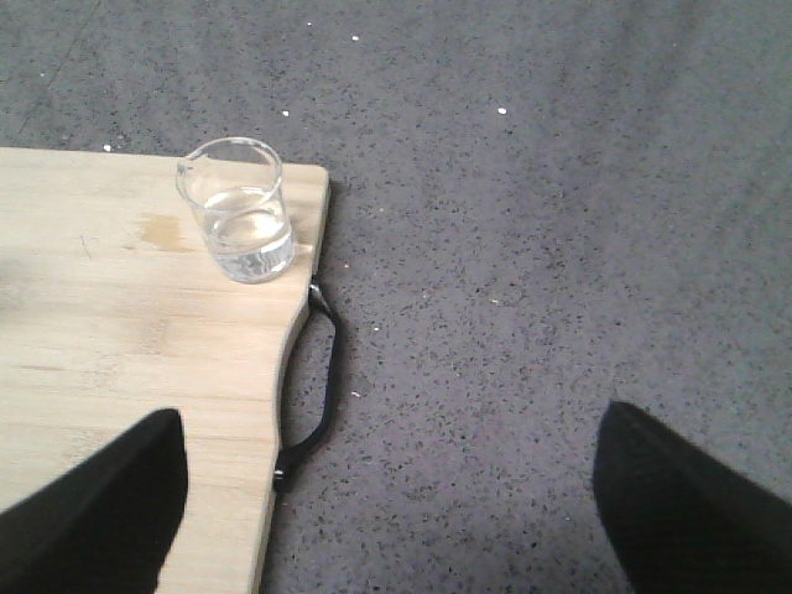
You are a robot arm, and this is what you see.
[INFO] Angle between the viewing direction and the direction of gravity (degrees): 34
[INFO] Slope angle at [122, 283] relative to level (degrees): 0
